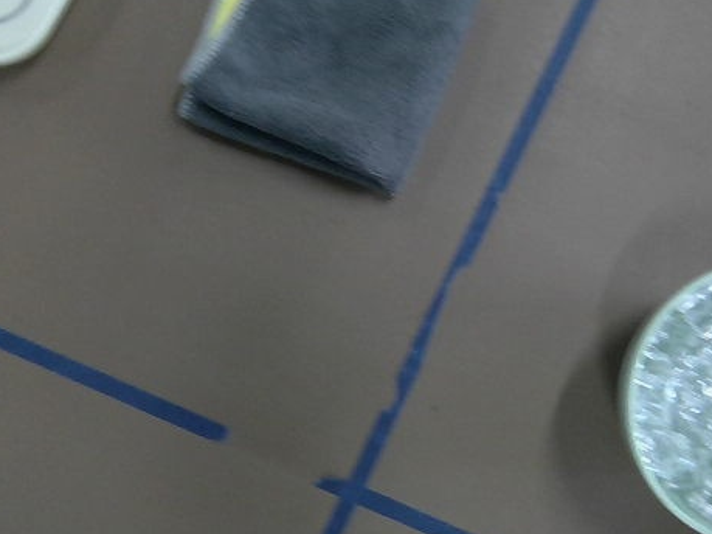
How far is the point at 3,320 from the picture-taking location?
1.229 ft

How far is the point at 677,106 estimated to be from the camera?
38.7cm

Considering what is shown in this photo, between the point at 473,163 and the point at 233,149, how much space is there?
0.127 meters

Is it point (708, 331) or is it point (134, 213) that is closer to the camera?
point (708, 331)

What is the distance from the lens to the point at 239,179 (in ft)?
1.253

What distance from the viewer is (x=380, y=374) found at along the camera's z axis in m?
0.375

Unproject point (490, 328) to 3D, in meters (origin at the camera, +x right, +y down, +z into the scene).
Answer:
(0.072, 0.033, 0.377)

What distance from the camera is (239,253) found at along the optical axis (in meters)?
0.379

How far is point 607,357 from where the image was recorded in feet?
1.234

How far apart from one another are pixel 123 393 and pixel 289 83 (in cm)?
17.8

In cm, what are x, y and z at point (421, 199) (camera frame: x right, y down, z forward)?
(3.5, -3.6, 38.2)

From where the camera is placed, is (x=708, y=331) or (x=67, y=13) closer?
(x=708, y=331)

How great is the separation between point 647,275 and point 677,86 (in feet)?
0.348

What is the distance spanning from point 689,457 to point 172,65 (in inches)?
13.02

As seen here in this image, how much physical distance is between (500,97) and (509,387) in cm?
15.6

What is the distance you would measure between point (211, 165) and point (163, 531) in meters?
0.189

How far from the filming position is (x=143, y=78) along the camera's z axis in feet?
1.263

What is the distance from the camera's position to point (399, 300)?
378mm

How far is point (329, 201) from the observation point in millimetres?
382

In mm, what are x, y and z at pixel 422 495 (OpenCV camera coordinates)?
(35, 120, 370)

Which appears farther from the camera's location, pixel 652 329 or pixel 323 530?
pixel 323 530
